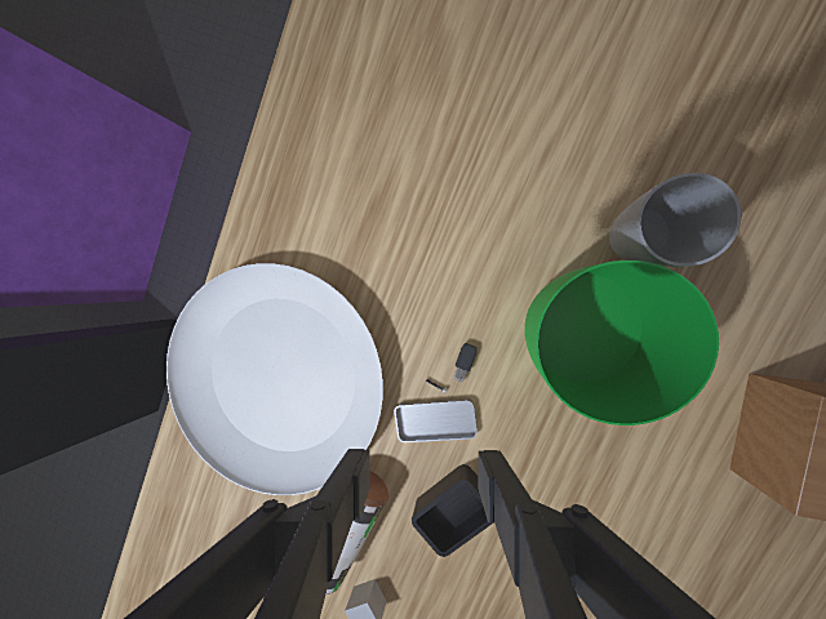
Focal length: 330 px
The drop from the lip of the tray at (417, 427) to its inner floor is 0.3 inches.
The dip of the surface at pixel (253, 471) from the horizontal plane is 32 deg.
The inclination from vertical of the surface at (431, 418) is 90 deg.
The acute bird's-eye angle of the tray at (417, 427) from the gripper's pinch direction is 7 deg.
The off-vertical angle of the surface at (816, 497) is 90 deg.
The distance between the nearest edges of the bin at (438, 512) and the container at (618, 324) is 5.5 inches.
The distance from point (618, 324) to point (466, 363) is 6.4 inches.
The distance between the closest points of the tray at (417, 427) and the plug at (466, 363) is 0.8 inches.
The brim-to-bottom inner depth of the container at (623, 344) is 3.7 inches.
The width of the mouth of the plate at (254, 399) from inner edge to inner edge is 10.9 inches.
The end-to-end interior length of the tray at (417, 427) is 3.5 inches.
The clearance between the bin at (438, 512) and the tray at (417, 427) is 1.4 inches.
